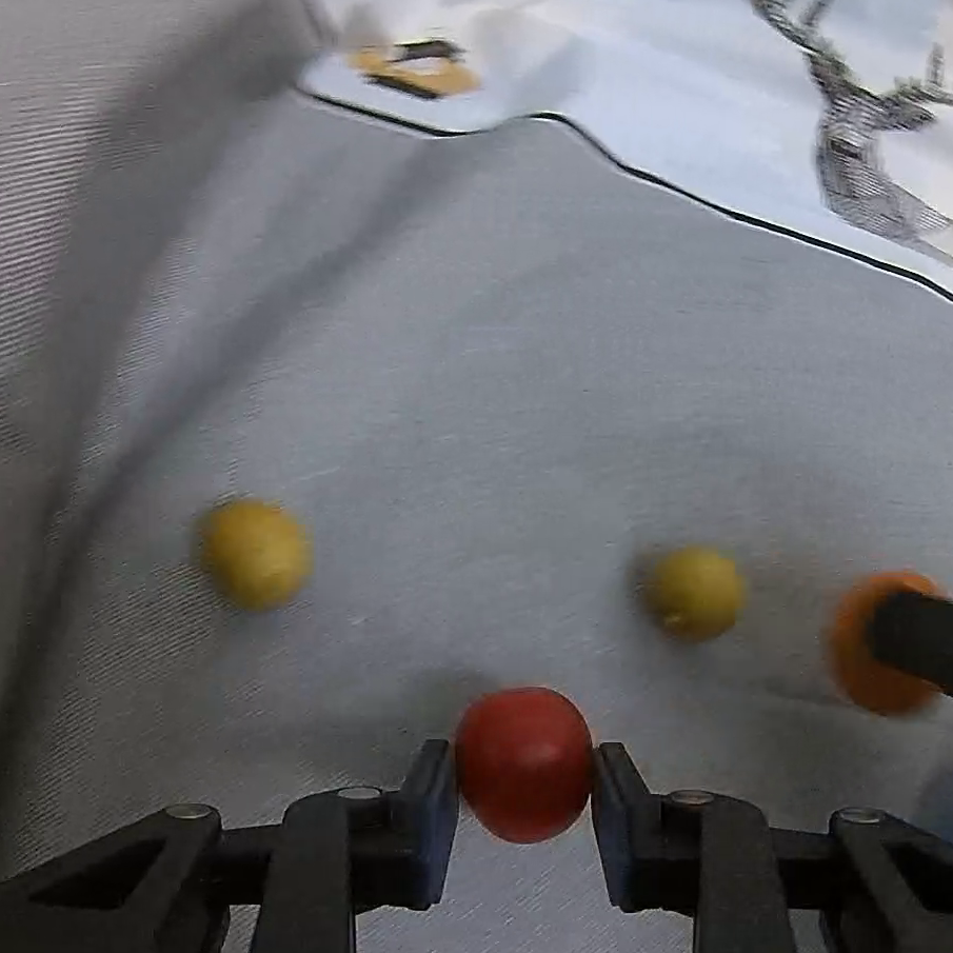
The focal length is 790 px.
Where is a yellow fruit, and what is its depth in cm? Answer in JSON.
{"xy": [693, 592], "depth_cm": 21.0}
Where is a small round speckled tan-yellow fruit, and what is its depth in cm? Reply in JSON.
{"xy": [254, 549], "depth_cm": 18.2}
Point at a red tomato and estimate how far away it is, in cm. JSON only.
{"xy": [523, 743], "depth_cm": 14.5}
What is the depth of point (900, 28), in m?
0.321
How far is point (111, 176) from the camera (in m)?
0.133
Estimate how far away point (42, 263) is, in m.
0.115
